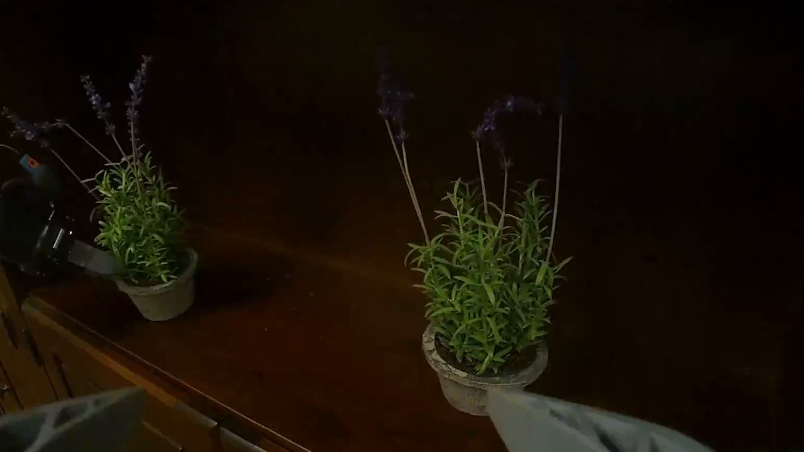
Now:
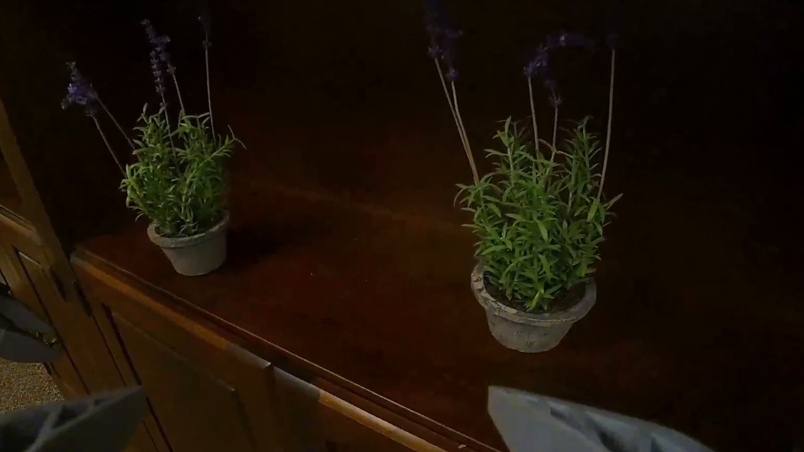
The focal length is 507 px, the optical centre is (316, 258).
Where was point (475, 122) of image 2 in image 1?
[431, 180]
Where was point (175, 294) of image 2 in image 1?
[124, 347]
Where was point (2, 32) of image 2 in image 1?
out of view
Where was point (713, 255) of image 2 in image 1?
[667, 316]
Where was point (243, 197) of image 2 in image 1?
[202, 247]
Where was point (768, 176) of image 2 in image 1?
[721, 237]
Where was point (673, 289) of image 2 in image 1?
[627, 349]
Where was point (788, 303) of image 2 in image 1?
[745, 363]
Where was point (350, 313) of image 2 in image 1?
[302, 370]
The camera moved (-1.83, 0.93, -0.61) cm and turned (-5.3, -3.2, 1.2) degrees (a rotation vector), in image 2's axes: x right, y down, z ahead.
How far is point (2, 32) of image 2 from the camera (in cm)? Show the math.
In image 1: out of view, so can't triangulate
Depth: about 58.0 cm
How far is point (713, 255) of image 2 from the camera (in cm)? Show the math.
In image 1: (667, 316)
Lens distortion: too large to triangulate
Depth: about 44.6 cm
